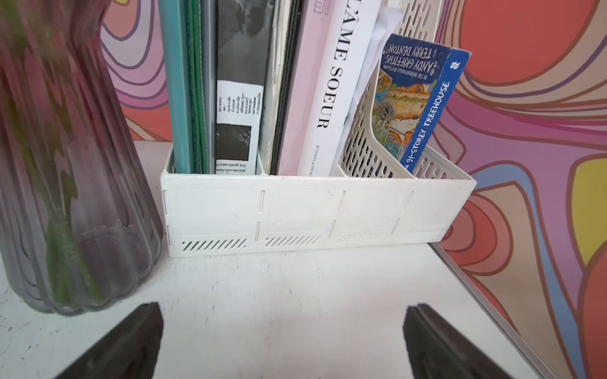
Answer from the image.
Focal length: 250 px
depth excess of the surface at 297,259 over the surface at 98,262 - 10.6cm
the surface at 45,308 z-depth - 17.7cm
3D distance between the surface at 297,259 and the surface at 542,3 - 37.2cm
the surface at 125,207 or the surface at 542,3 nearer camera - the surface at 125,207
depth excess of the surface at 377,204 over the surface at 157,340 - 17.8cm
